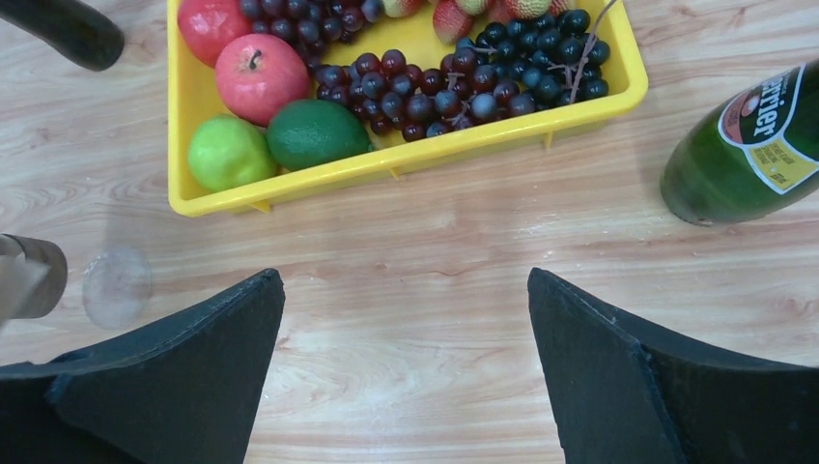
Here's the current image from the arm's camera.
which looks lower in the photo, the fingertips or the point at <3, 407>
the point at <3, 407>
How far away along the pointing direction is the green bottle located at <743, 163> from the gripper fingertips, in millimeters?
79
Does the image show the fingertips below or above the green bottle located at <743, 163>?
below
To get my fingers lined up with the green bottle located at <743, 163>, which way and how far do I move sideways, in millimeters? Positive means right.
179
